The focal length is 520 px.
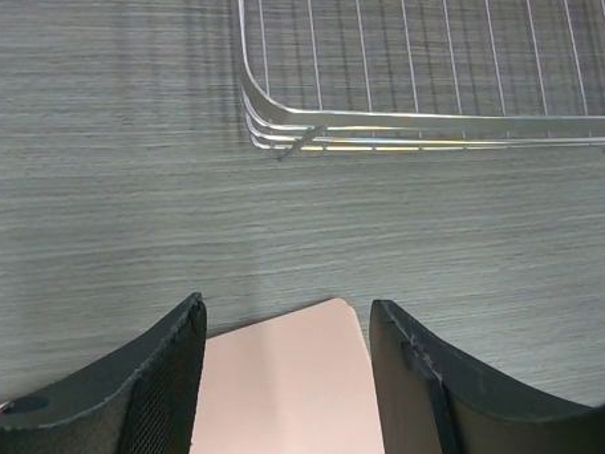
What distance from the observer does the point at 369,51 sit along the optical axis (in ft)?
1.118

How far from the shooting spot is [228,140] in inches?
12.22

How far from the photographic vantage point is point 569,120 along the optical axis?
22.2cm

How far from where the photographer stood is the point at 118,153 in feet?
0.969

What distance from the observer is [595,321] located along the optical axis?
0.337 metres

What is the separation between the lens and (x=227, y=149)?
0.309 metres

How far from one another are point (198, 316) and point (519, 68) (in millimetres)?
318

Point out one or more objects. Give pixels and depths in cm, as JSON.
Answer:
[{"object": "rack", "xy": [462, 57], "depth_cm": 35.5}]

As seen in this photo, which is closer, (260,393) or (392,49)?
(260,393)

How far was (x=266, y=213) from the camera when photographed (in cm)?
30.6

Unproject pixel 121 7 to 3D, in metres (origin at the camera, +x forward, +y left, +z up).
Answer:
(0.313, 0.108, 0.130)

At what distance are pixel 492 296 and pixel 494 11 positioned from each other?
20.0 cm

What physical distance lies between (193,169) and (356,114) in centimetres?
13.0

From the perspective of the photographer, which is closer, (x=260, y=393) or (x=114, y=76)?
(x=260, y=393)

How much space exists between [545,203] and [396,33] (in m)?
0.151

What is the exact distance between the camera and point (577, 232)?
0.348 metres

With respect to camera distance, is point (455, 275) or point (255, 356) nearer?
point (255, 356)

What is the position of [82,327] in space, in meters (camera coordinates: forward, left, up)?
(0.273, 0.116, -0.053)
